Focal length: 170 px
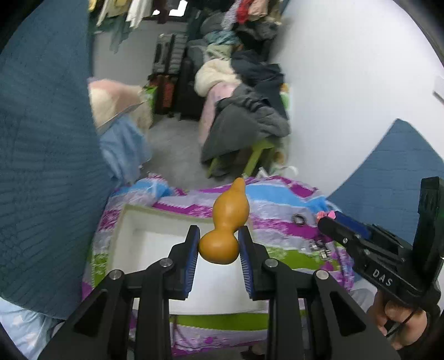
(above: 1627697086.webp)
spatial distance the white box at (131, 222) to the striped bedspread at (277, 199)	427 millimeters
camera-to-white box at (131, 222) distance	313 millimeters
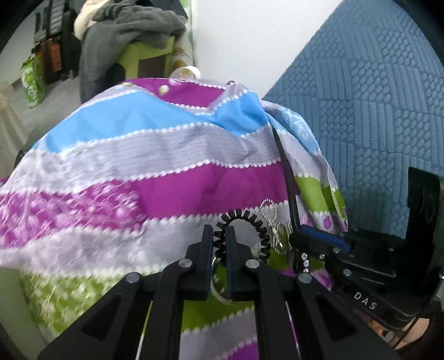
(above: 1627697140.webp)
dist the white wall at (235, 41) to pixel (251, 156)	388 millimeters
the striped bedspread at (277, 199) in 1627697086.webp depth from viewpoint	526 millimeters
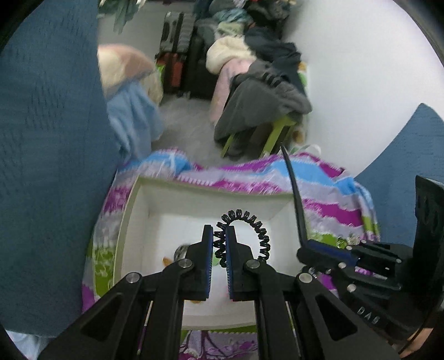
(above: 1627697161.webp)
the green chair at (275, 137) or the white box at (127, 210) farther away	The green chair
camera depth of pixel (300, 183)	426 millimeters
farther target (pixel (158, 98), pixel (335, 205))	Pixel (158, 98)
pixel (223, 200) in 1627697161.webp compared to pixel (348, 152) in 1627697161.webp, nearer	Pixel (223, 200) in 1627697161.webp
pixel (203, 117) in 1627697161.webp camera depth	1322 millimeters
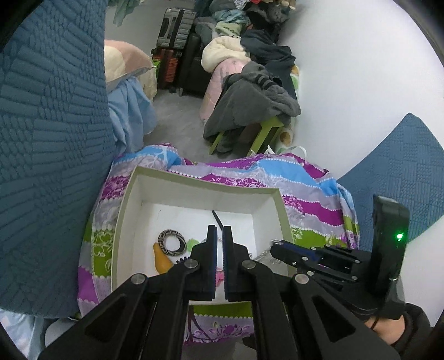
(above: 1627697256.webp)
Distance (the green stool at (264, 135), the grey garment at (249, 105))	172 millimeters
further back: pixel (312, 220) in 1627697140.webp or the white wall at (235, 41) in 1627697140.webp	The white wall at (235, 41) in 1627697140.webp
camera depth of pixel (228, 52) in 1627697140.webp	402 millimeters
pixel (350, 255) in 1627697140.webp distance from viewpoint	95 millimeters
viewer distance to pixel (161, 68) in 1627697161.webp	1028 millimeters
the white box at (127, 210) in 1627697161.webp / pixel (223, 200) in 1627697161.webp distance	133 millimeters
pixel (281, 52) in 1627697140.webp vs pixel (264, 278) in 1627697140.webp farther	Pixel (281, 52) in 1627697140.webp
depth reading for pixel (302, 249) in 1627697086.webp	438 millimeters
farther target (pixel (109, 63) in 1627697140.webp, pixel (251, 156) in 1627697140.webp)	Pixel (109, 63) in 1627697140.webp
